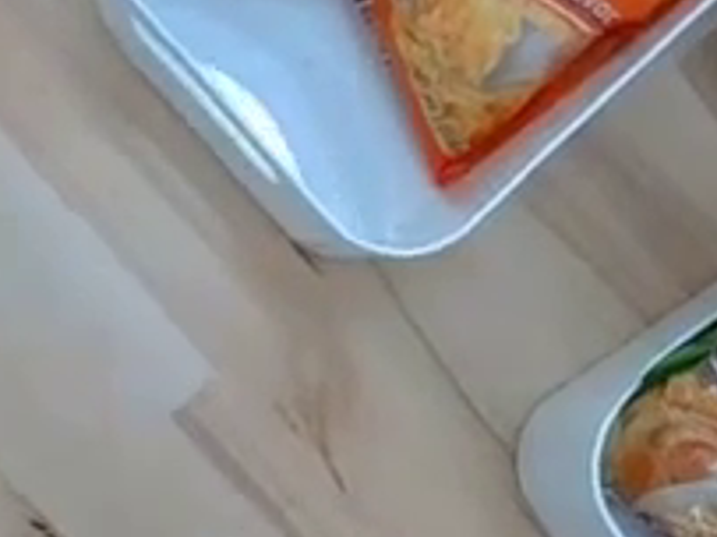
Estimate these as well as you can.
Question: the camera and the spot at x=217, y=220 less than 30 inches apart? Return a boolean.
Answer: true

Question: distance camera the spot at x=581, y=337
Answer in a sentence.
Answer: Seen from the camera, the spot at x=581, y=337 lies at a depth of 15.1 inches.

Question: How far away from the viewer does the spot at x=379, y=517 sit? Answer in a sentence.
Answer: The depth of the spot at x=379, y=517 is 14.3 inches.

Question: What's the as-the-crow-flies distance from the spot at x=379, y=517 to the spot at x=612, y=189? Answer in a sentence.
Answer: The actual distance between the spot at x=379, y=517 and the spot at x=612, y=189 is close to 5.2 inches.

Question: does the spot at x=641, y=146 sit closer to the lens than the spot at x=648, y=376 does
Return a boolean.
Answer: false

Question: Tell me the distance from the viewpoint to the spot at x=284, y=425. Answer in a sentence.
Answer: In camera coordinates, the spot at x=284, y=425 has a depth of 14.2 inches.

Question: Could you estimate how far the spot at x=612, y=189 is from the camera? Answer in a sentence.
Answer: The z-distance from the camera to the spot at x=612, y=189 is 15.5 inches.

